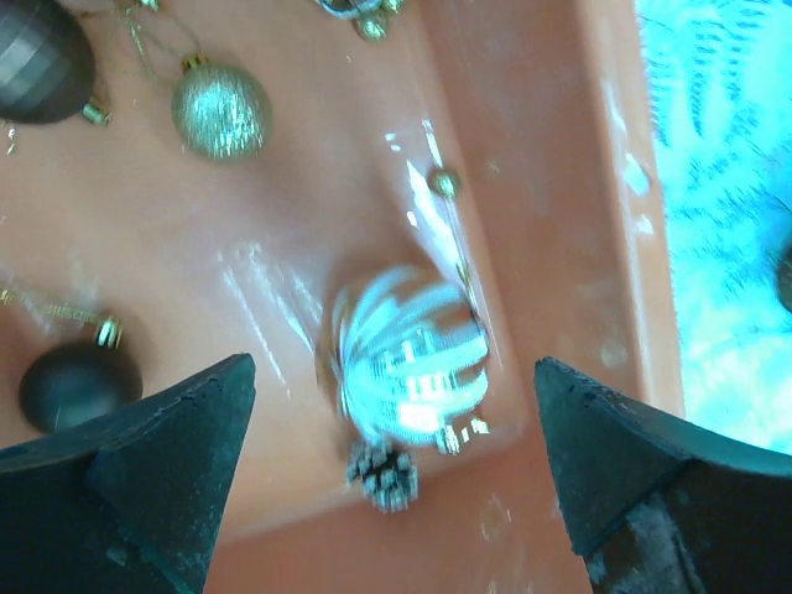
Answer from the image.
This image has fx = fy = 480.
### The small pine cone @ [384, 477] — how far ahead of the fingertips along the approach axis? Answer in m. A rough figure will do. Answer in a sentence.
The forward distance from the fingertips along the approach axis to the small pine cone @ [384, 477] is 0.01m.

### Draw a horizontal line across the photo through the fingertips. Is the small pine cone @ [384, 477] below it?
Yes.

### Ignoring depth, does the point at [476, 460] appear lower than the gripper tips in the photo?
Yes.

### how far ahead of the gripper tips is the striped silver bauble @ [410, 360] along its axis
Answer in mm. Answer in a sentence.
The remaining forward travel before the fingers are even with the striped silver bauble @ [410, 360] is 14mm.

